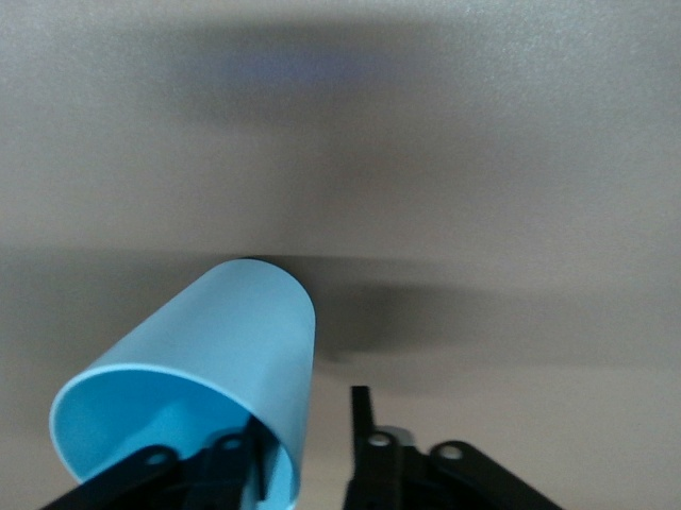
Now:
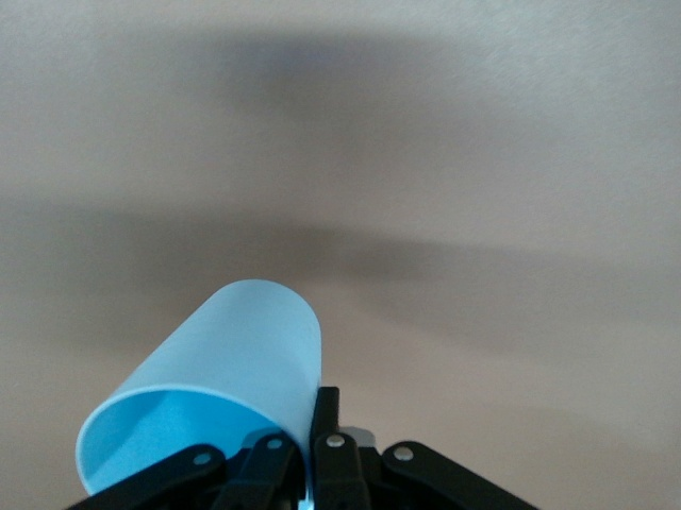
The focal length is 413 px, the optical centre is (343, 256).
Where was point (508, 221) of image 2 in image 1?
[429, 260]
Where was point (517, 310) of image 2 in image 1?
[461, 371]
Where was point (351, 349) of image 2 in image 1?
hidden
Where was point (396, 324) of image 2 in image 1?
[311, 393]
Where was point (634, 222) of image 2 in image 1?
[600, 252]
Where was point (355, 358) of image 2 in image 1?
hidden
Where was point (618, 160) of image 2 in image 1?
[567, 171]
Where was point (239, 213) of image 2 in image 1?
[92, 269]
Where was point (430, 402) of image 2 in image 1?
hidden
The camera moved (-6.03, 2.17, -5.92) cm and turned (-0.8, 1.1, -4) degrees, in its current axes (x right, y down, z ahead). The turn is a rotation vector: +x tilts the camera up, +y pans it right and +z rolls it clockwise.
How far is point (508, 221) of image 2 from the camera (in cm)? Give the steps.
Match in image 1: (429, 260)
Lens distortion: small
Without the rotation = (429, 260) rotated by (0.8, -1.1, 4) degrees = (420, 260)
Shift in x = 420 - 508 = -88 px
Pixels from centre = 420 - 343 = 77 px
Depth = (focal length * move right - pixels from centre * move ahead) / shift = (413 * (-6.03) - 77 * (-5.92)) / (-88) = (-2490.39 - (-455.84)) / (-88) = -2034.55 / (-88) = 23.1 cm
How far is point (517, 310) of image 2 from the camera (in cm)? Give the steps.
Match in image 1: (461, 371)
Lens distortion: small
Without the rotation = (461, 371) rotated by (0.8, -1.1, 4) degrees = (444, 372)
Shift in x = 444 - 517 = -73 px
Pixels from centre = 444 - 343 = 101 px
Depth = (focal length * move right - pixels from centre * move ahead) / shift = (413 * (-6.03) - 101 * (-5.92)) / (-73) = (-2490.39 - (-597.92)) / (-73) = -1892.47 / (-73) = 25.9 cm
